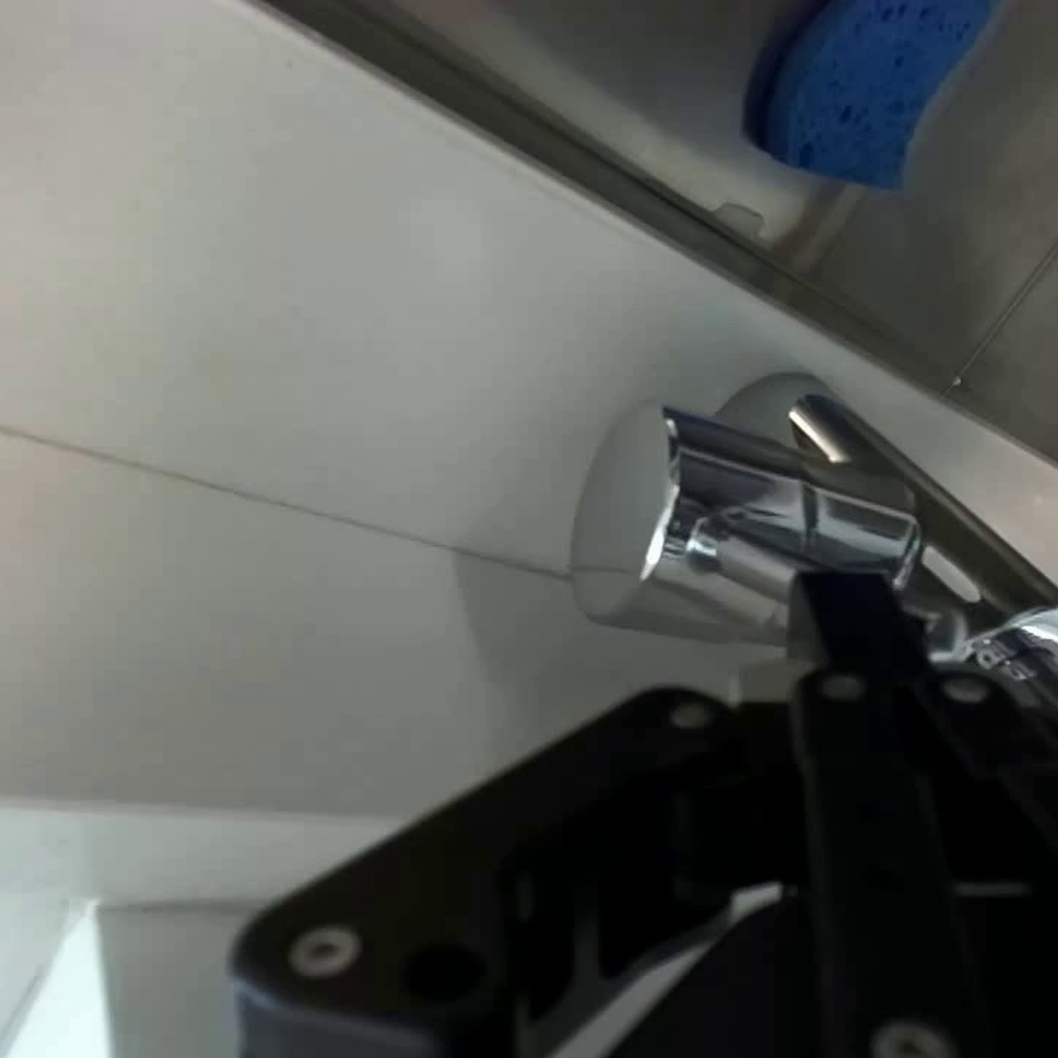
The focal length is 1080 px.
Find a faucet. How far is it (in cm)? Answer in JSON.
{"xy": [741, 497], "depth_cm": 22.1}
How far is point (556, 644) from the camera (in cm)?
28.0
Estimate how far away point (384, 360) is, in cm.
24.9
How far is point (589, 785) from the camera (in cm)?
10.6
